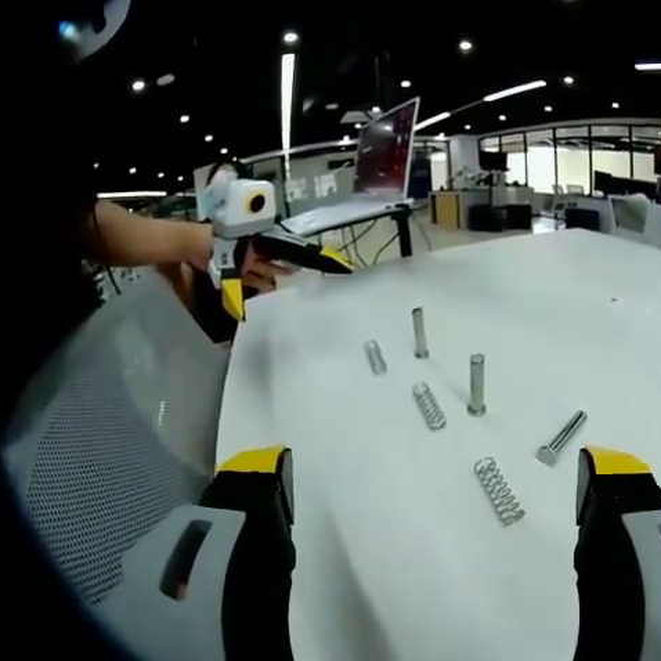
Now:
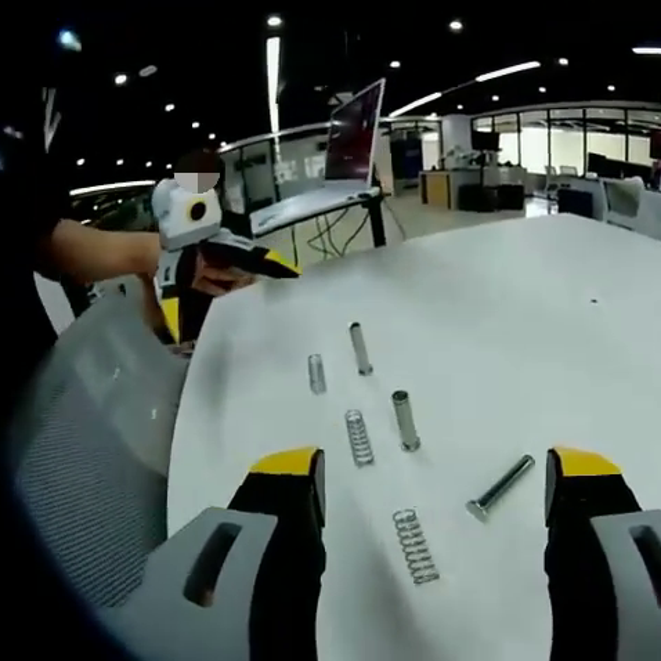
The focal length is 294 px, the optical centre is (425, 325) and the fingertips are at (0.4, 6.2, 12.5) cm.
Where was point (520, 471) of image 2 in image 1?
[577, 424]
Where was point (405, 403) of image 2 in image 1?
[481, 366]
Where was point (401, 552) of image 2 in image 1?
[486, 498]
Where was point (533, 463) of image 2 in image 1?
[585, 418]
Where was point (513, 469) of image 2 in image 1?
[571, 422]
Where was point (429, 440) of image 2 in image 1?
[492, 406]
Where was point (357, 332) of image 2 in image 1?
[418, 316]
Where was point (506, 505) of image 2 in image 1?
[569, 452]
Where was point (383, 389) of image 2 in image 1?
[442, 367]
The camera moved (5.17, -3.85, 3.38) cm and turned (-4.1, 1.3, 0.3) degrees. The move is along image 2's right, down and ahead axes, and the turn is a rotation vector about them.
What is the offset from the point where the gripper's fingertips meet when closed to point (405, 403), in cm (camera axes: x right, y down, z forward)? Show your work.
In image 1: (481, 366)
Lens distortion: small
With the camera's turn undone = (481, 366) rotated by (4.1, -1.3, -0.3) degrees = (474, 344)
Parallax in x = 474 - 405 = 69 px
Pixels from centre = 474 - 425 = 49 px
Depth = (focal length * move right - pixels from centre * move ahead) / parallax = (294 * 5.17 - 49 * 3.38) / 69 = (1519.98 - 165.62) / 69 = 1354.36 / 69 = 19.6 cm
Right of the camera = (x - centre x) * depth / focal length = (405 - 425) * 19.6 / 294 = -1.3 cm
Down from the camera = (y - centre y) * depth / focal length = (403 - 325) * 19.6 / 294 = 5.2 cm
From the fingertips = (right, down, depth) - fingertips = (-1.3, 5.2, 19.6) - (0.4, 6.2, 12.5) = (-1.7, -1.0, 7.1) cm
Between the fingers? no
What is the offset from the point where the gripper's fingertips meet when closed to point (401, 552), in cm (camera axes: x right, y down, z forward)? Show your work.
In image 1: (486, 498)
Lens distortion: too large to triangulate
Estimated depth ≈ 14.3 cm
Right of the camera ≈ -1.5 cm
Down from the camera ≈ 14.3 cm
From the fingertips = (right, down, depth) - fingertips = (-1.5, 14.3, 14.3) - (0.4, 6.2, 12.5) = (-1.9, 8.1, 1.8) cm
Between the fingers? no
